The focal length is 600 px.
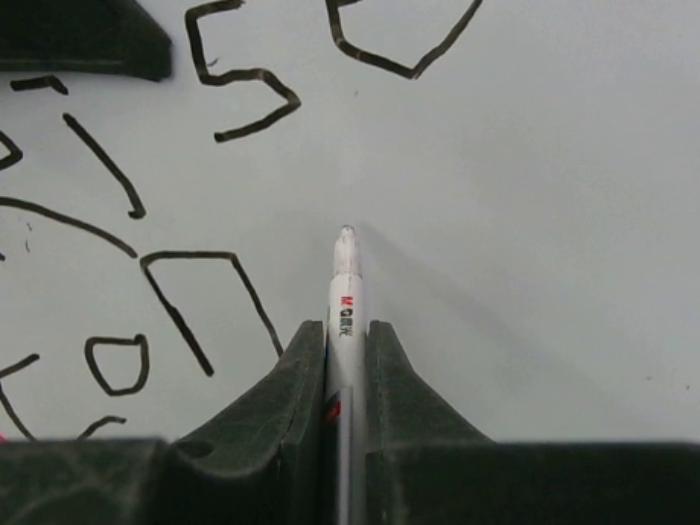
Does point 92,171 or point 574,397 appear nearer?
point 92,171

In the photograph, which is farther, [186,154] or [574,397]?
[574,397]

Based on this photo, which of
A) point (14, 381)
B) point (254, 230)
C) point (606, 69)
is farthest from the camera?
point (14, 381)

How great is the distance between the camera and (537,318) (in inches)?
8.86

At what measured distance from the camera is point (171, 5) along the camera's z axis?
0.174 metres

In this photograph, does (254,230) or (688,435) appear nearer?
(254,230)

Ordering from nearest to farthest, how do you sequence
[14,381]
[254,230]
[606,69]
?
[606,69]
[254,230]
[14,381]

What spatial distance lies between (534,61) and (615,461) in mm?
170

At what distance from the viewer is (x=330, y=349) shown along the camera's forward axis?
0.445 ft

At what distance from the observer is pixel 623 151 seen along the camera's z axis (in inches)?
7.66

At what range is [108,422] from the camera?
250 millimetres

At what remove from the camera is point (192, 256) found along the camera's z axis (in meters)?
0.213

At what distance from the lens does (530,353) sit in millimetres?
233

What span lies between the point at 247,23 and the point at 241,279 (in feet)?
0.286

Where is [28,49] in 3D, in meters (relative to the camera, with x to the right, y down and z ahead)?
(-0.091, -0.060, 0.171)

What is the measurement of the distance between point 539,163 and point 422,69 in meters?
0.051

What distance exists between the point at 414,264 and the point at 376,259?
0.54 inches

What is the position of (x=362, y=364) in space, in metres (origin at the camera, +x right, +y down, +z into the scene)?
(0.003, 0.023, 0.133)

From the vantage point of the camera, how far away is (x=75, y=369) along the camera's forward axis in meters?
0.237

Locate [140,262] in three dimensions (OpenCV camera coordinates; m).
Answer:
(-0.074, 0.000, 0.215)

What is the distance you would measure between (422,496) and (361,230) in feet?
0.570

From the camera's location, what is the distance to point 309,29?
0.177 meters

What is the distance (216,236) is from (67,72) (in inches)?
2.68
